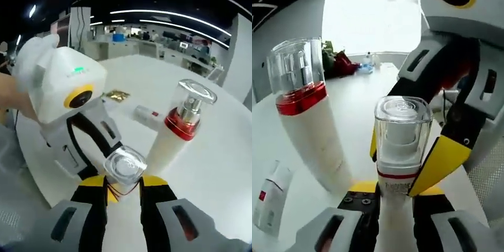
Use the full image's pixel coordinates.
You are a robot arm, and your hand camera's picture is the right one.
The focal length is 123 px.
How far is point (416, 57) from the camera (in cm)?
9.2
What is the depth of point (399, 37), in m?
1.770
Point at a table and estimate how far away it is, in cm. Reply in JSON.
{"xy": [356, 92], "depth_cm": 43.8}
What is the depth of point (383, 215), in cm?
11.3
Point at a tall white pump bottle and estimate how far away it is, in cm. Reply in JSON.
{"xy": [309, 118], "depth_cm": 6.6}
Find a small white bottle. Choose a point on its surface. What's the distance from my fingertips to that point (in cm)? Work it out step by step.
Where the fingertips would meet: at (393, 174), depth ≈ 12.4 cm
Small white bottle: at (402, 140), depth ≈ 6.4 cm
Ahead = object depth - fingertip depth = 6.4 - 12.4 = -6.0 cm
Right of the fingertips ≈ 0.6 cm
Down from the fingertips ≈ -4.4 cm
Distance = sqrt(ahead^2 + right^2 + down^2) = sqrt((-6.0)^2 + 0.6^2 + (-4.4)^2) = 7.5 cm
